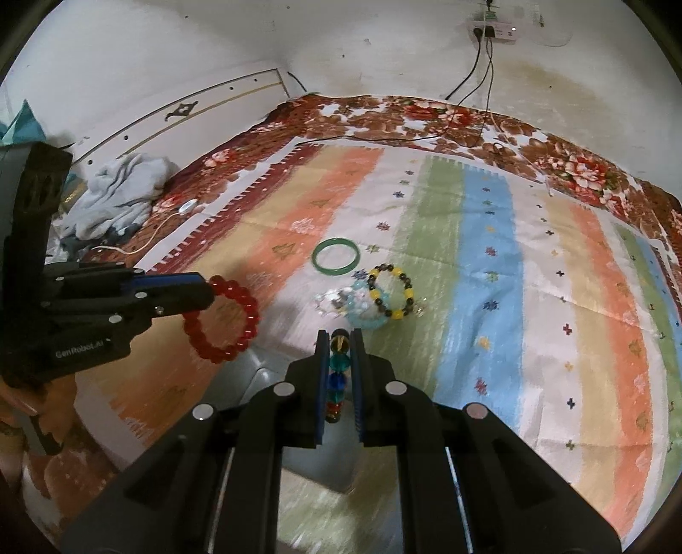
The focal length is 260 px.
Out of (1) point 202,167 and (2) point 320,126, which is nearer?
(1) point 202,167

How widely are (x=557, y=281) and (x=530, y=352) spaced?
0.162 metres

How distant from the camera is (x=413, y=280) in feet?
1.166

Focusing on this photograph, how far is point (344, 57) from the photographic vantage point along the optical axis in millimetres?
865

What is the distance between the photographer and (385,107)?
2.883 ft

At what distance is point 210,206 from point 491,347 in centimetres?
59.7

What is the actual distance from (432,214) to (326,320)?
0.941 ft

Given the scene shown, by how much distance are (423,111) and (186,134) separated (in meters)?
0.892

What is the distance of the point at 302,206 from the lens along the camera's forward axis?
49.6 cm

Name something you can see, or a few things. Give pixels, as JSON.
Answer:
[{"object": "glossy red bead bracelet", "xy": [223, 319]}]

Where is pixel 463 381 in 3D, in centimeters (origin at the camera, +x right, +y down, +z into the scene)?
(13.5, 11.6, 24.8)

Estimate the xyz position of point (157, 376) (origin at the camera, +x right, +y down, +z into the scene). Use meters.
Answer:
(-0.236, 0.129, 0.257)

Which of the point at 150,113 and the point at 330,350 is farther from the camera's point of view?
the point at 150,113

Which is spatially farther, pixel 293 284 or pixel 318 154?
pixel 318 154

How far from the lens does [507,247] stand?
0.385 meters

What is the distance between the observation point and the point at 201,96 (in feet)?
2.358

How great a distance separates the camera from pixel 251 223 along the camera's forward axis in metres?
0.473

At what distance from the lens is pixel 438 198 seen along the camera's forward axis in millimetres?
492
